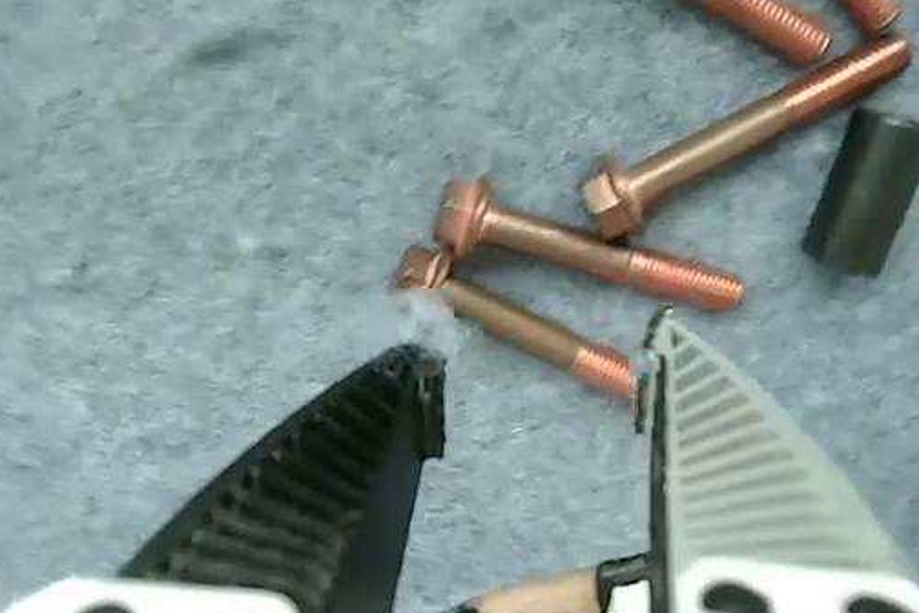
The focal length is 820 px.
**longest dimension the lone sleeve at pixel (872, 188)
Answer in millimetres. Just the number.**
35

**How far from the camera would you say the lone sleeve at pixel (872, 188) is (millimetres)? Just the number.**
175

